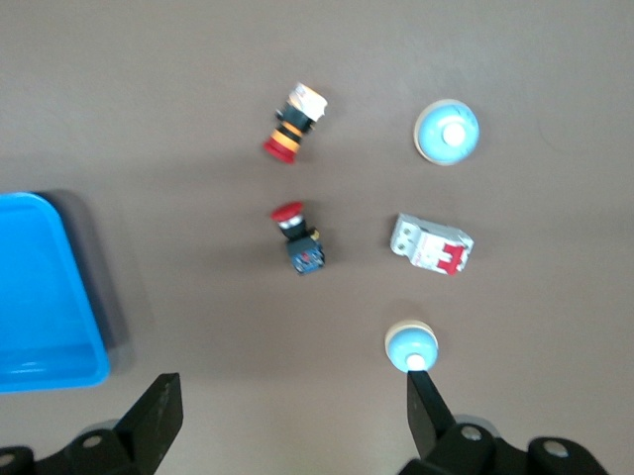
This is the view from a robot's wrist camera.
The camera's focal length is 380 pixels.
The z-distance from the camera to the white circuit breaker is 38.0 cm.
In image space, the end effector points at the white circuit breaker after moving up.
